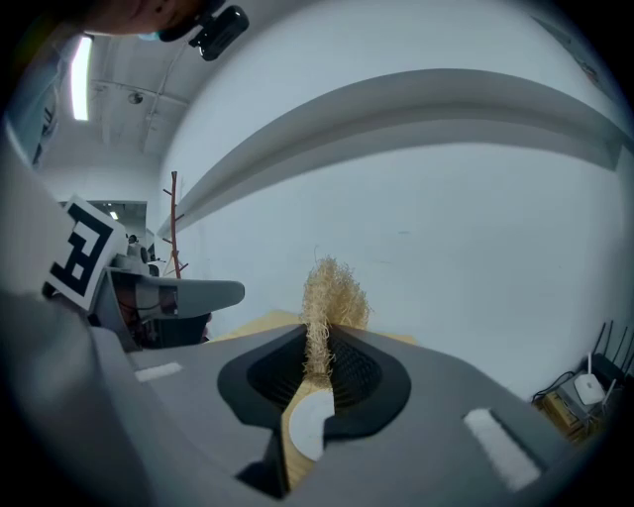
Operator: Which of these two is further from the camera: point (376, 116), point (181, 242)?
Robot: point (181, 242)
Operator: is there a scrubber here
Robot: yes
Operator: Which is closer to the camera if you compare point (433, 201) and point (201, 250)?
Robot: point (433, 201)
